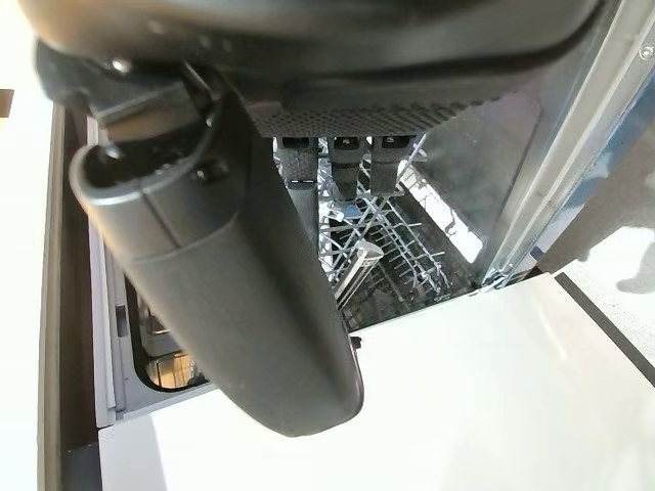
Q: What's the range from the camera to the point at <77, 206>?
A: About 14.0in.
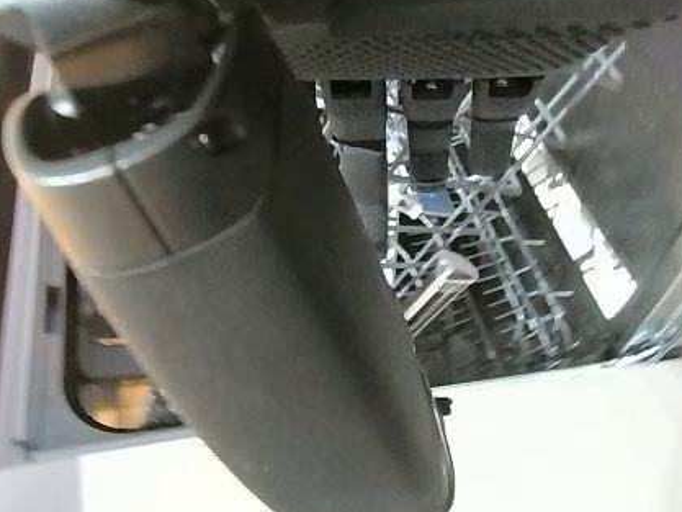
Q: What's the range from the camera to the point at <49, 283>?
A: About 12.7in.
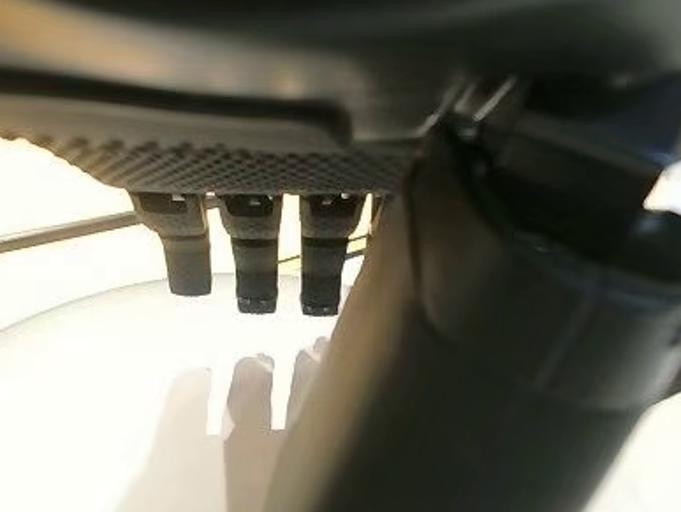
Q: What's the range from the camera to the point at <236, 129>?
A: About 2.4in.
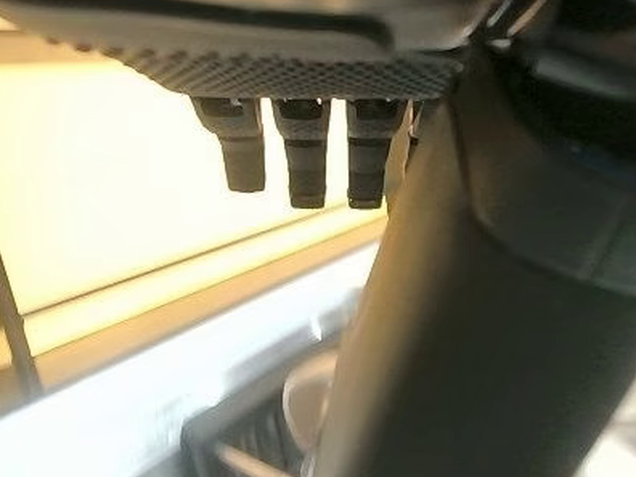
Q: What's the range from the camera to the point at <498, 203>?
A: About 2.2in.
